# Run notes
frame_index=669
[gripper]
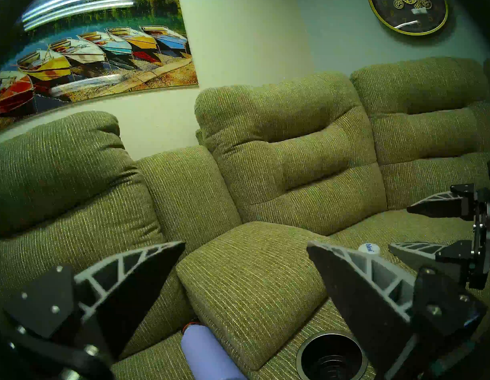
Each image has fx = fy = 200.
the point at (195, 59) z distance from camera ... 98.7 centimeters
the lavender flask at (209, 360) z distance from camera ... 28.3 centimeters
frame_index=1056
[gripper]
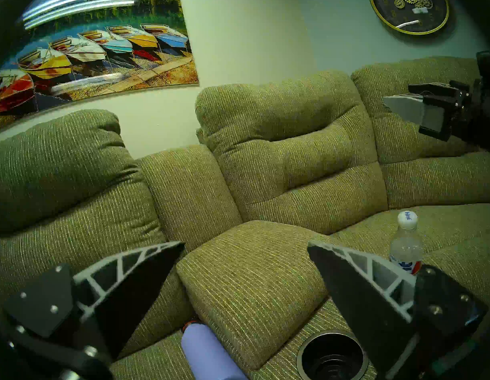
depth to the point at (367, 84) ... 79.4 centimeters
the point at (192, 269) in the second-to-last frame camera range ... 45.2 centimeters
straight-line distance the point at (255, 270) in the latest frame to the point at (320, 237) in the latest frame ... 17.5 centimeters
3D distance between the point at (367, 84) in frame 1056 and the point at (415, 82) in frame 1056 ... 21.4 centimeters
